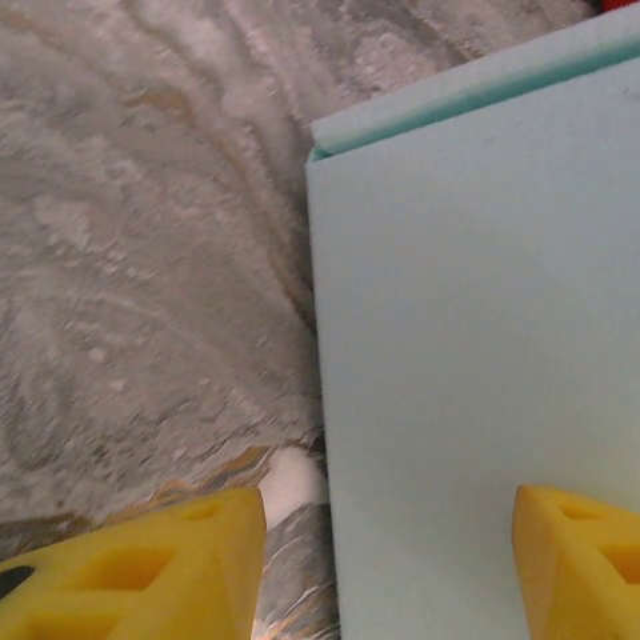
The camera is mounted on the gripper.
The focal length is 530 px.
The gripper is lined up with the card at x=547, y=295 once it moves 3 centimetres right and 4 centimetres up.
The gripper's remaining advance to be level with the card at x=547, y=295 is 2 centimetres.
